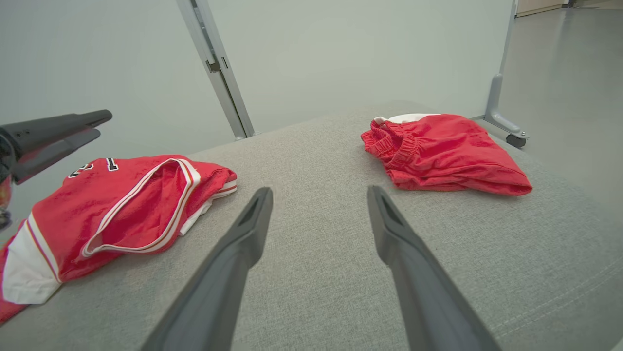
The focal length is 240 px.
Looking at this photo, is the surface at <177, 277> or the surface at <576, 93> farther from where the picture was taken?
Answer:
The surface at <576, 93>.
I'd like the distance from the camera to the surface at <137, 238>. No need to be exact. Write numbers in words.
Answer:
Two hundred ninety-five millimetres.
Determine whether the surface at <279, 116> is positioned at a distance of less than 450 millimetres from the camera.
Answer:
No.
Need to know the nearer one: the surface at <251, 165> or the surface at <328, 330>.
Answer:
The surface at <328, 330>.
For this image, determine the depth of the surface at <532, 73>. No need to be exact. Write numbers in words.
Answer:
One thousand three hundred sixty-nine millimetres.
If you measured straight from the surface at <576, 93> to the surface at <328, 330> with a ruler, what would you get? No need to be exact. Write numbers in words.
Answer:
One thousand six hundred sixty-two millimetres.
how far between the surface at <279, 116> and the surface at <177, 277>
No need to be exact. Write numbers in words.
Answer:
Six hundred ninety-eight millimetres.
